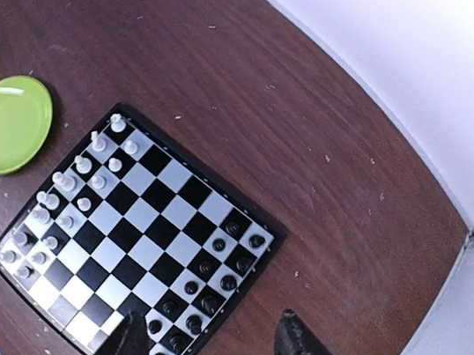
Is the pawn located at (84, 165) within a radius of 100 millimetres around the gripper fingertips?
A: No
B: Yes
A
I need the approach-axis distance from the fingertips to the board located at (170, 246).
A: 427 millimetres
B: 302 millimetres
C: 214 millimetres
D: 152 millimetres
C
how far left or right do the fingers have to go to be in line with the board
A: left: 44 millimetres
B: right: 44 millimetres
A
